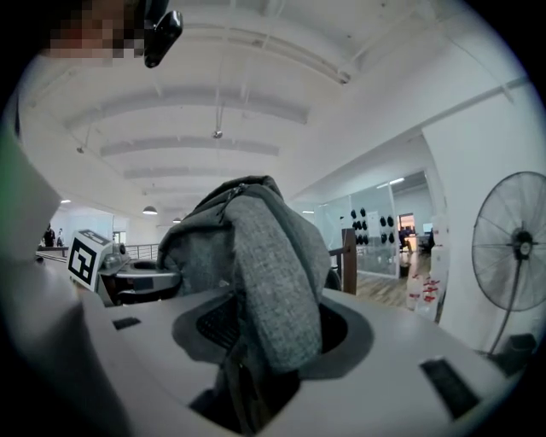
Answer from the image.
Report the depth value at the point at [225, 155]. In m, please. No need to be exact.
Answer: From where the picture was taken, the point at [225, 155] is about 3.53 meters away.
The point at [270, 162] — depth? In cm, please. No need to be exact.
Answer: The distance from the camera to the point at [270, 162] is 412 centimeters.
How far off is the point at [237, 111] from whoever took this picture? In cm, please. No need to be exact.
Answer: Looking through the camera, the point at [237, 111] is about 205 centimeters away.
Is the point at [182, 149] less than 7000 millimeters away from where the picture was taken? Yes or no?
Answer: yes
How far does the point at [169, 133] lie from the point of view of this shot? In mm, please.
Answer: In this image, the depth of the point at [169, 133] is roughly 2288 millimeters.
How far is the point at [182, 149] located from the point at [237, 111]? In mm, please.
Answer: The vector from the point at [182, 149] to the point at [237, 111] has a length of 2073 millimeters.
